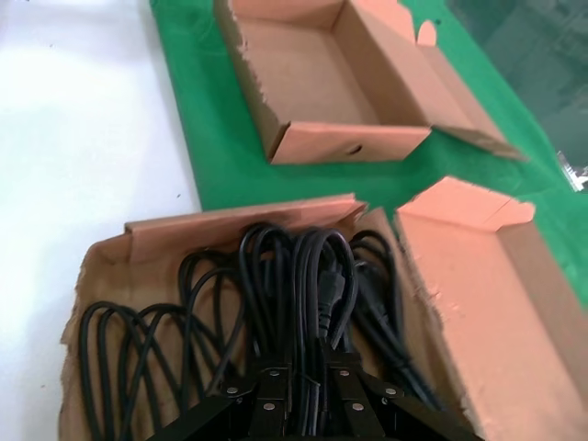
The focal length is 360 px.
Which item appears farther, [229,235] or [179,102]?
[179,102]

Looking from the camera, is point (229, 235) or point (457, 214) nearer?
point (229, 235)

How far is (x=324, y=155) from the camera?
35.8cm

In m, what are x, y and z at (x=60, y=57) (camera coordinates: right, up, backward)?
(-0.225, 0.157, -0.339)

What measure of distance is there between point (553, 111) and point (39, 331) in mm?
2769

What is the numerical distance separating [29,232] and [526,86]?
2.774m

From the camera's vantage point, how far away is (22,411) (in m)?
0.199

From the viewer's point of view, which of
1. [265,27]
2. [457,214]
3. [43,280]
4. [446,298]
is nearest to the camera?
[43,280]

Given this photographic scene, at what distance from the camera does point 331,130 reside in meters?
0.323

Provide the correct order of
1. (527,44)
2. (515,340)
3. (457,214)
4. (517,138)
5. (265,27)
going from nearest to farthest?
(515,340) → (457,214) → (265,27) → (517,138) → (527,44)

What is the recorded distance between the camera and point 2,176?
26.3 centimetres

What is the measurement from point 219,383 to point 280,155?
20.2cm

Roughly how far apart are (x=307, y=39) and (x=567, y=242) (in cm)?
41.5

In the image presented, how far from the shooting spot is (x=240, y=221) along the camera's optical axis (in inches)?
9.94

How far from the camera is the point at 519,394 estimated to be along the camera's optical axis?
0.282m

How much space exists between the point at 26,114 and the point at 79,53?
93mm

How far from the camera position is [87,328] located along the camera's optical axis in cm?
21.7

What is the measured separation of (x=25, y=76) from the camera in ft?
1.035

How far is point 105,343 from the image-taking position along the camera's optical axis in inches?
8.60

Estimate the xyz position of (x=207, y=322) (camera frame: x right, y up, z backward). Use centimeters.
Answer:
(-6.2, -7.1, -25.2)

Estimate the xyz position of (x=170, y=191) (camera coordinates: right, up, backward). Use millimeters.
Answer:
(-106, 26, -304)

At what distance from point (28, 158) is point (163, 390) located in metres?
0.207

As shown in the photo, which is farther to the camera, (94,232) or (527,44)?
(527,44)
